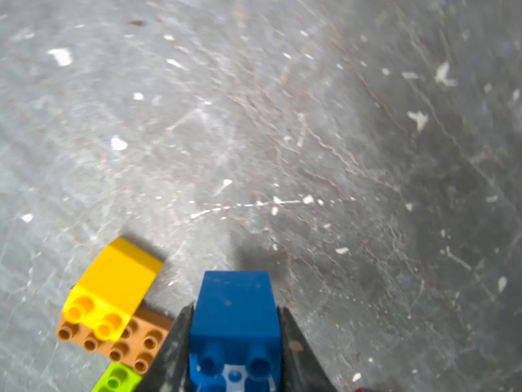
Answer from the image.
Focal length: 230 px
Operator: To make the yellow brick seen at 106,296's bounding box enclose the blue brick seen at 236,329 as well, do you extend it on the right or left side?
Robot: right
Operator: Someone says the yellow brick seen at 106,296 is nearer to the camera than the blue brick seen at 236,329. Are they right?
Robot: no
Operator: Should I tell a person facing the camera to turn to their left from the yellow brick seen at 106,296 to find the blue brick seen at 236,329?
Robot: yes
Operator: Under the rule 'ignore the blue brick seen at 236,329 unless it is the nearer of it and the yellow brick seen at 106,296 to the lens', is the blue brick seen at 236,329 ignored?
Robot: no
